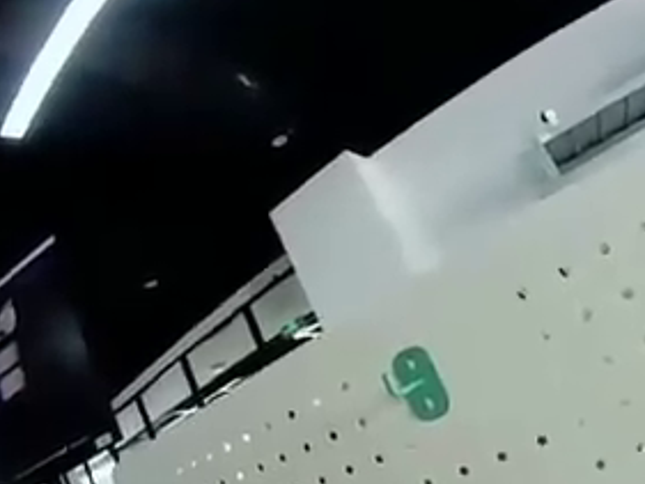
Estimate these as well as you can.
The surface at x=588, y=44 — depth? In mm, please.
2403 millimetres, roughly.

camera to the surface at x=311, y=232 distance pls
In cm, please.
Its depth is about 315.5 centimetres.

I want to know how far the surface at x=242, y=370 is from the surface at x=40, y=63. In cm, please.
Around 340.3 centimetres.

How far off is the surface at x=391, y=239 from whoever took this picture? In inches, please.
Looks like 111.1 inches.

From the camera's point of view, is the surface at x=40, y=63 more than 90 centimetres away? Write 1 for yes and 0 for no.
1

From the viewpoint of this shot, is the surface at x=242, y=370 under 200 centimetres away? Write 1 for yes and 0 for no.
0

